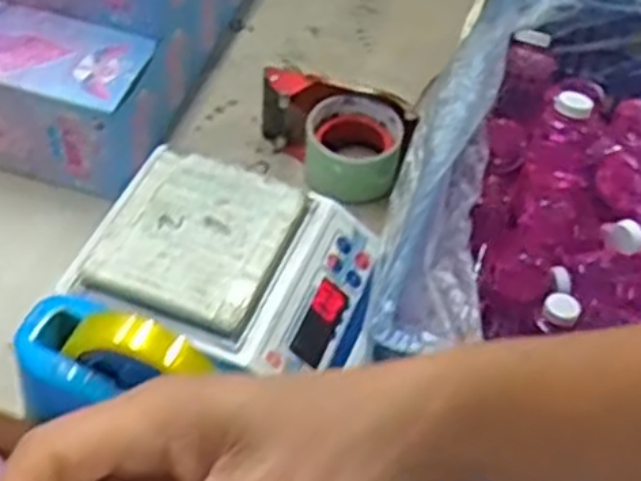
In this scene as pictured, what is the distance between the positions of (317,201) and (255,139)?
158 mm

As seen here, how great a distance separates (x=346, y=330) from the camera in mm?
689

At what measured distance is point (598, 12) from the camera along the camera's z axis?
917 mm

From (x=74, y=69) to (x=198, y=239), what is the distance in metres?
0.184

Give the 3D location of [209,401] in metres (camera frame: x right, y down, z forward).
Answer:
(-0.032, 0.046, 0.263)

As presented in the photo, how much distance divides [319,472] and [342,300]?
43.6 cm

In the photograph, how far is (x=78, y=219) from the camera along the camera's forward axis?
2.540ft

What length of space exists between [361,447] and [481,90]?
1.829 feet

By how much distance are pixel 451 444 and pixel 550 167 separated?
2.238ft

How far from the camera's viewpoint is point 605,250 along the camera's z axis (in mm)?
924

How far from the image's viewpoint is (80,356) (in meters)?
0.575

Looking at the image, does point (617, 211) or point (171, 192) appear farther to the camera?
point (617, 211)

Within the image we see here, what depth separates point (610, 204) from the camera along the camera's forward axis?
0.948 m

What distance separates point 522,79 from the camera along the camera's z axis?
0.924 metres

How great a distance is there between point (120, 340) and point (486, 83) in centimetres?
39.7

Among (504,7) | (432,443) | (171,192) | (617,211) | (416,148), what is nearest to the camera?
(432,443)

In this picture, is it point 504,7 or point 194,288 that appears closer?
point 194,288

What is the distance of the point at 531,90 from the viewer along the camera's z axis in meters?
0.923

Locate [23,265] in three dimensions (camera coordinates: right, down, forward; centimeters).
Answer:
(-24.1, 2.0, 73.5)

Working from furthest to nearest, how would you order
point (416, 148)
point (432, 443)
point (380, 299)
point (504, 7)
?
point (504, 7), point (416, 148), point (380, 299), point (432, 443)

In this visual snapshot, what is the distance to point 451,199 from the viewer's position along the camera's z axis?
744 mm

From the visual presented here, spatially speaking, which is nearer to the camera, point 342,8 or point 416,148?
point 416,148

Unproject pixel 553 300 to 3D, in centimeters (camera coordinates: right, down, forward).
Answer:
(22.6, 5.9, 89.6)
